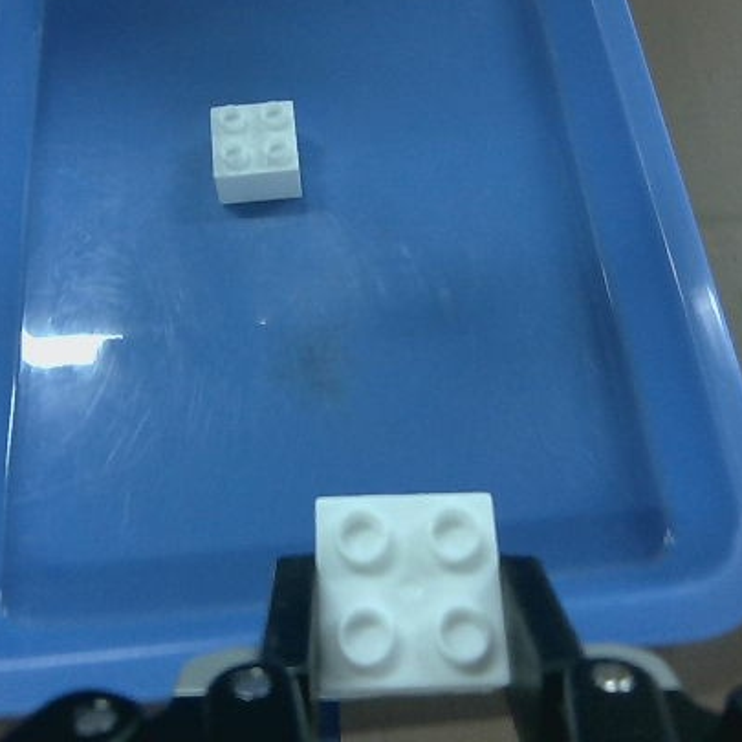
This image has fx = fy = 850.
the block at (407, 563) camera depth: 146 mm
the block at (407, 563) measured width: 31 mm
